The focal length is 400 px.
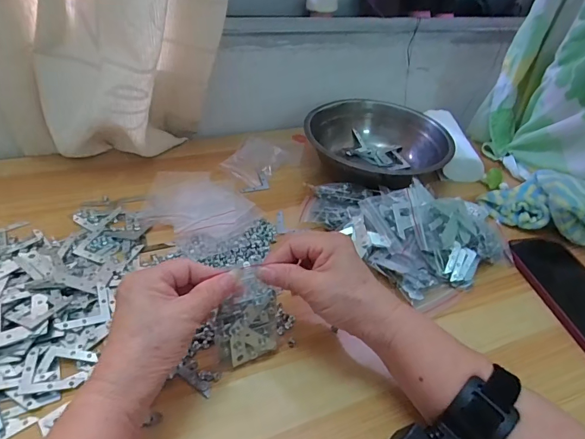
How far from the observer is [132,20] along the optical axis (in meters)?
0.438

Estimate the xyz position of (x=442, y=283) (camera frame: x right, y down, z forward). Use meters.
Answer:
(0.167, 0.070, 0.437)

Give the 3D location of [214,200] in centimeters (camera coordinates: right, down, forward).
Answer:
(-9.7, -2.5, 51.0)

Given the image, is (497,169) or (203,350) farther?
(497,169)

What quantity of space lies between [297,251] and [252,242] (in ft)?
0.470

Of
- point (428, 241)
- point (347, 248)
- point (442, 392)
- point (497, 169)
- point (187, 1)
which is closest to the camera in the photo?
point (442, 392)

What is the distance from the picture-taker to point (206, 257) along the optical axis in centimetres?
44.5

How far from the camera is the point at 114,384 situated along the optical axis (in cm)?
25.2

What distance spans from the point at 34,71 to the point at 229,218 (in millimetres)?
309

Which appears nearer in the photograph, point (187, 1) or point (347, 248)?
point (347, 248)

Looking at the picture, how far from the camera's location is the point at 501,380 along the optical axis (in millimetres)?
279

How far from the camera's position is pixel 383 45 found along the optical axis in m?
0.674

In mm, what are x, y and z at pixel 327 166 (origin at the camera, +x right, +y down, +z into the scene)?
(53, -80, 588)

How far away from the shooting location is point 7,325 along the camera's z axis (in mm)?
359

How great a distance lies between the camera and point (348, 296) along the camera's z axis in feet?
0.995

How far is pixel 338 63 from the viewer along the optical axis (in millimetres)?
679

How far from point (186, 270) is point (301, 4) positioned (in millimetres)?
509

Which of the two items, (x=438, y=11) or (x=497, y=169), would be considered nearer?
(x=497, y=169)

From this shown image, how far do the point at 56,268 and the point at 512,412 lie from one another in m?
0.419

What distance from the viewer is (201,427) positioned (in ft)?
1.034

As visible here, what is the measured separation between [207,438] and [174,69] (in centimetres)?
46.4

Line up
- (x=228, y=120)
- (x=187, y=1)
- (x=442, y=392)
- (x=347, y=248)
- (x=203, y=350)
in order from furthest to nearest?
(x=228, y=120), (x=187, y=1), (x=203, y=350), (x=347, y=248), (x=442, y=392)

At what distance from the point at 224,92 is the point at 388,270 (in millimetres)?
395
